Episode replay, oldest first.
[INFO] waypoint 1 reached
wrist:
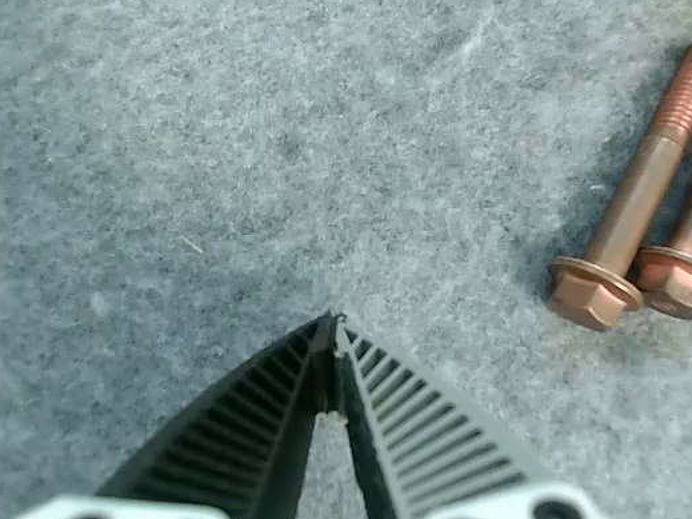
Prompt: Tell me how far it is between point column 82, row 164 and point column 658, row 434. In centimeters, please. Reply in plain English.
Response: They're about 15 centimetres apart.

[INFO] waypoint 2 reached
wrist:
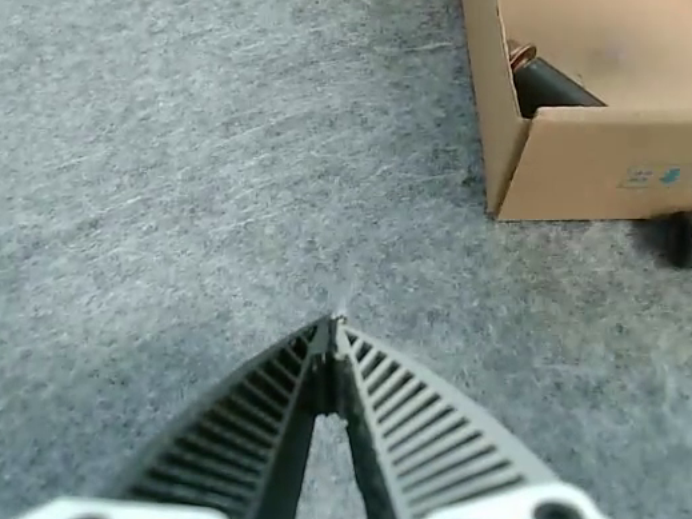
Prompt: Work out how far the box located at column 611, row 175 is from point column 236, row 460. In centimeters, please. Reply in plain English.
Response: It comes to 13 centimetres.

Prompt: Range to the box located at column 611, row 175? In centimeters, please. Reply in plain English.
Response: It's about 17 centimetres away.

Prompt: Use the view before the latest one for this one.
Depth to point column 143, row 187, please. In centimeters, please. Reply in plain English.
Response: The camera is 15 centimetres from point column 143, row 187.

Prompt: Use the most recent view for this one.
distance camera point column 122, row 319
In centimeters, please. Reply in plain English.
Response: Depth: 19 centimetres.

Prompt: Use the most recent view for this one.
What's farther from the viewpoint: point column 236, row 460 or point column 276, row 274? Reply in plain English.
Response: My answer is point column 276, row 274.

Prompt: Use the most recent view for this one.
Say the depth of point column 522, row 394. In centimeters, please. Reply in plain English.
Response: Point column 522, row 394 sits about 17 centimetres away.

